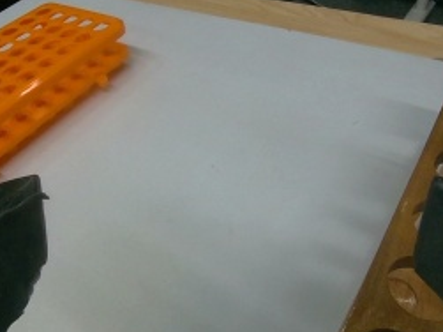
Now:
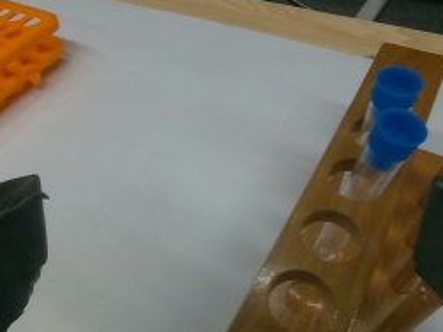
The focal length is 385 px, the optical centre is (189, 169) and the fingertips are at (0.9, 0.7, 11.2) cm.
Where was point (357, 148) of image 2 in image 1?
out of view
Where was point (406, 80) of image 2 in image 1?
out of view
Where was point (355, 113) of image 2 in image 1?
out of view
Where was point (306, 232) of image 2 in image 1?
[416, 220]
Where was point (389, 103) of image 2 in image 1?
out of view
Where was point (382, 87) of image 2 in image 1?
out of view
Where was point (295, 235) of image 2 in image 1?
[408, 222]
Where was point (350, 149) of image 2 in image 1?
out of view
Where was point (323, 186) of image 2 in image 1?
[430, 176]
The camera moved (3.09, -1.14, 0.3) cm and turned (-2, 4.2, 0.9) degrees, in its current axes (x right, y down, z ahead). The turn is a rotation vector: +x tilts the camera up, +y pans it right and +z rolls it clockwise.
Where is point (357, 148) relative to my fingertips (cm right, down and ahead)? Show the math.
In image 1: out of view, so can't triangulate
Depth: about 17.0 cm
Right of the camera = (x - centre x) * depth / focal length = (357 - 189) * 17.0 / 385 = 7.4 cm
Down from the camera = (y - centre y) * depth / focal length = (148 - 169) * 17.0 / 385 = -0.9 cm
From the fingertips = (right, down, depth) - fingertips = (7.4, -0.9, 17.0) - (0.9, 0.7, 11.2) = (6.5, -1.6, 5.8) cm
Would closing now pinch that exact spot? no
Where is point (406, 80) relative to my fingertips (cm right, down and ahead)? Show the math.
In image 1: out of view, so can't triangulate
Depth: about 14.4 cm
Right of the camera = (x - centre x) * depth / focal length = (406 - 189) * 14.4 / 385 = 8.1 cm
Down from the camera = (y - centre y) * depth / focal length = (80 - 169) * 14.4 / 385 = -3.3 cm
From the fingertips = (right, down, depth) - fingertips = (8.1, -3.3, 14.4) - (0.9, 0.7, 11.2) = (7.2, -4.0, 3.2) cm
Would closing now pinch that exact spot? no
